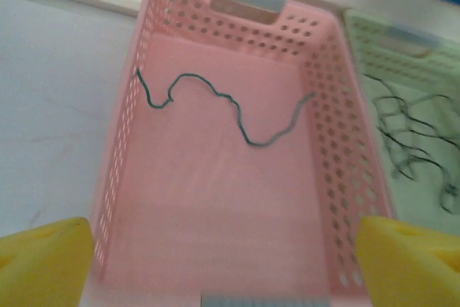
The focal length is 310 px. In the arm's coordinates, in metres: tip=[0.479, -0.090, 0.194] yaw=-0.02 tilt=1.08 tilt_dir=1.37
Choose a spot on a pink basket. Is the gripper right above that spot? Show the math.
Pink basket: at (325, 125)
Going straight down, the gripper lands at: (152, 290)
Gap right in the image ≈ 0.158 m
Gap up in the image ≈ 0.154 m
Image right, in the arm's axes = (cos(yaw), sin(yaw)) = (cos(-0.02), sin(-0.02)) = (1.000, -0.020)
Image up, in the arm's axes = (-sin(yaw), cos(yaw)) = (0.020, 1.000)
Move = gap right · image right + gap up · image up = 0.158 · (1.000, -0.020) + 0.154 · (0.020, 1.000) = (0.161, 0.151) m
New position = tip + move = (0.479, -0.090) + (0.161, 0.151) = (0.640, 0.061) m
Length of the move = √(0.161² + 0.151²) = 0.221 m
Lined up (within 0.02 m)? 0.221 ≥ 0.02, so no
